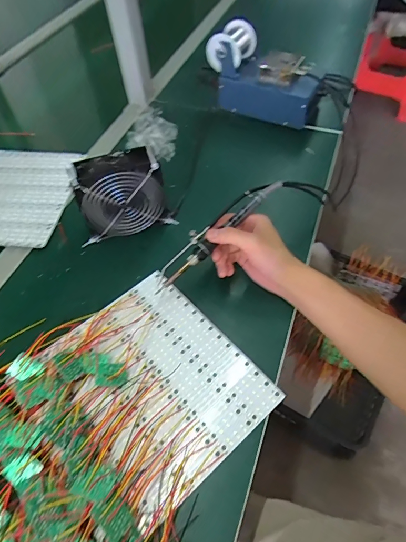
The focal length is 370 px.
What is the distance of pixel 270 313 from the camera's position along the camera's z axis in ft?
1.57

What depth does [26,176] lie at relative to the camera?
0.66 m

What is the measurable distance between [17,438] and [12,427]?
18 millimetres

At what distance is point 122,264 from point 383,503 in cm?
98.4

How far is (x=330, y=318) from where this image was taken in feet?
1.42

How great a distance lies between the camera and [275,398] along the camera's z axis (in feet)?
1.37

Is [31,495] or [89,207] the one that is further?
[89,207]

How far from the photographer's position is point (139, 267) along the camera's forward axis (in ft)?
1.90

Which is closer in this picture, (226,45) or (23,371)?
(23,371)

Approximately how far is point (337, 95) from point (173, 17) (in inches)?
43.37

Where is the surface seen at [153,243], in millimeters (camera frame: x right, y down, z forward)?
(-76, -43, 576)

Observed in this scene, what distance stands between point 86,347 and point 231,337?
0.18 metres

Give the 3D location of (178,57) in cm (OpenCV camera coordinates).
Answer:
(-7.1, -62.4, 108.1)

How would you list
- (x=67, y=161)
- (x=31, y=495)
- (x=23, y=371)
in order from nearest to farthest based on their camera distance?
(x=31, y=495) → (x=23, y=371) → (x=67, y=161)

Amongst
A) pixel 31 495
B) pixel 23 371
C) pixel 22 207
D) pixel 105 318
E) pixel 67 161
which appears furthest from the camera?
pixel 67 161

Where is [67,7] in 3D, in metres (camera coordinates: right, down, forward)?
(-0.565, -1.095, 1.541)

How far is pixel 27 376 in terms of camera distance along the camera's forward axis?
1.409 ft

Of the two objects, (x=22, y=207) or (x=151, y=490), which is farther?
(x=22, y=207)

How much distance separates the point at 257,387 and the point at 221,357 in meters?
0.06

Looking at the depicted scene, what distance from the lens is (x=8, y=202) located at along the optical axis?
617mm

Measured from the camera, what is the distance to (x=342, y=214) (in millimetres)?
1610

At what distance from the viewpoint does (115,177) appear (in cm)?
49.2

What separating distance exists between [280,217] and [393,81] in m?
1.96
